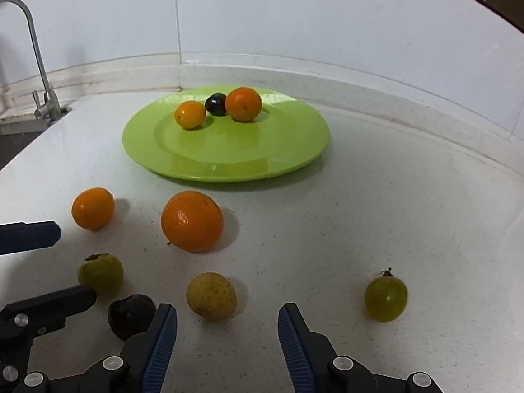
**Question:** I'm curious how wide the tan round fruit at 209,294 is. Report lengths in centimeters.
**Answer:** 2.8 cm

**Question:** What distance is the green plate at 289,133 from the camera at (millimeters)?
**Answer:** 277 mm

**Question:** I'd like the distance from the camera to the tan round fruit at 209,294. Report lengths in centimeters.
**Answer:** 14.3 cm

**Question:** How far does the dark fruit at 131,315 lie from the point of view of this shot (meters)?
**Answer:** 0.132 m

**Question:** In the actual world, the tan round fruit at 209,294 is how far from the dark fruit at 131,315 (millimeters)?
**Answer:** 42 mm

